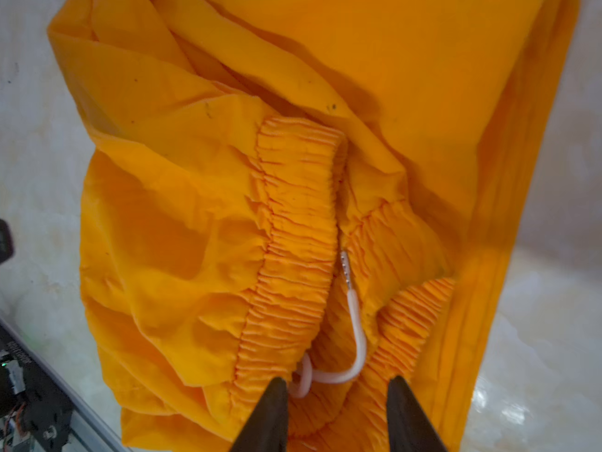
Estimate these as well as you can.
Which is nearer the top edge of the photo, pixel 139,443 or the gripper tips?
The gripper tips.
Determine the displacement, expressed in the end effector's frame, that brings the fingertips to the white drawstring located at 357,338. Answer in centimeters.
1.2 centimeters right, 2.5 centimeters down, 4.3 centimeters forward.
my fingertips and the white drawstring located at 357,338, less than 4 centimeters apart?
Nope.
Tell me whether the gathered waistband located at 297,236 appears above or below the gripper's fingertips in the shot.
Above.
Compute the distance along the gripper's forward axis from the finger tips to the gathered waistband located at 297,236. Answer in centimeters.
About 6.6 centimeters.
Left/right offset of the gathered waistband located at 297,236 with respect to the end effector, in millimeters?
16 millimeters left.
